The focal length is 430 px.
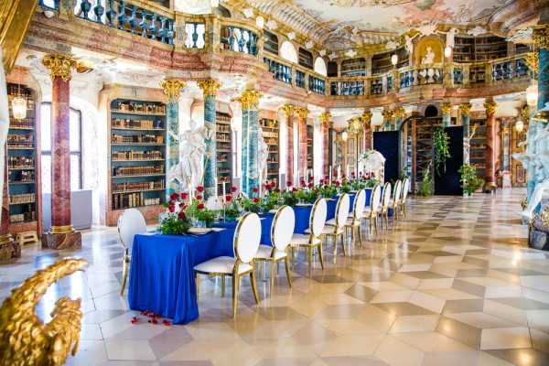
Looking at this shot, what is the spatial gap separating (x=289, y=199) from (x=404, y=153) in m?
13.7

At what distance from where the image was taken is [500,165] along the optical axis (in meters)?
21.2

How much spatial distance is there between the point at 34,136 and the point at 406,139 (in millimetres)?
15189

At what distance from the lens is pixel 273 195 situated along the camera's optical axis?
6883 millimetres

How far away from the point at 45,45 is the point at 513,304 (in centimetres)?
761

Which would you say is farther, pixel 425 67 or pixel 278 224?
pixel 425 67

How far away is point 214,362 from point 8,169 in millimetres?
6935

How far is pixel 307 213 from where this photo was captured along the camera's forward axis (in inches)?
269

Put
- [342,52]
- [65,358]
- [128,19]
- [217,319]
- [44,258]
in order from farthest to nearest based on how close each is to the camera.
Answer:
1. [342,52]
2. [128,19]
3. [44,258]
4. [217,319]
5. [65,358]

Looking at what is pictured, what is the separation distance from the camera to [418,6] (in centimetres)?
1502

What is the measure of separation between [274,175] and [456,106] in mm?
8469

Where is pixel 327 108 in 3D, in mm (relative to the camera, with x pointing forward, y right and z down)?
(17422, 2111, -2992)

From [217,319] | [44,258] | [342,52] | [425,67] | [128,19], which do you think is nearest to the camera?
[217,319]

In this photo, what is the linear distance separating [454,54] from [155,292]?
1697cm

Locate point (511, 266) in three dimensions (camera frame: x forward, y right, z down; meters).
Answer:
(6.10, 3.32, 1.18)

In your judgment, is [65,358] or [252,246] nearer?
[65,358]

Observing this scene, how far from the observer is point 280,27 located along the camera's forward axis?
1592cm

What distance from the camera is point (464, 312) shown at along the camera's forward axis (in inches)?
168

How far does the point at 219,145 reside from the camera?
45.9ft

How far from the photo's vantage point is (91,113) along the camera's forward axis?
10578 millimetres

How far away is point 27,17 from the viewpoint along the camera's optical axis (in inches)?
220

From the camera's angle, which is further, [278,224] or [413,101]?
[413,101]

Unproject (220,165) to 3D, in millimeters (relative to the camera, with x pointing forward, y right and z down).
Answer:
(14305, -1763, -588)
